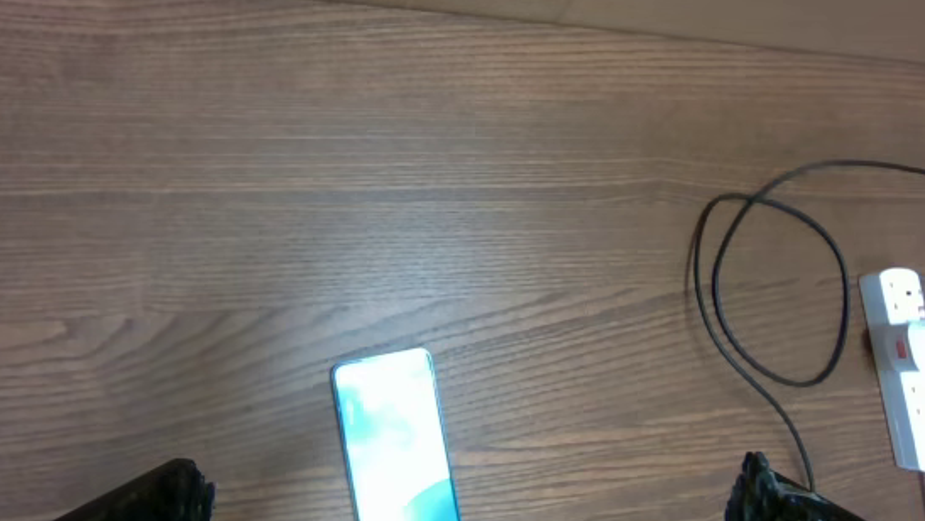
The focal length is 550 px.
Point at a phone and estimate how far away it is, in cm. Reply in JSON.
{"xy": [383, 386], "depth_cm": 41.5}
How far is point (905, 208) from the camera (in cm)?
62.7
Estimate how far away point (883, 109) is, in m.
0.639
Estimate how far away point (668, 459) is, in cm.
49.0
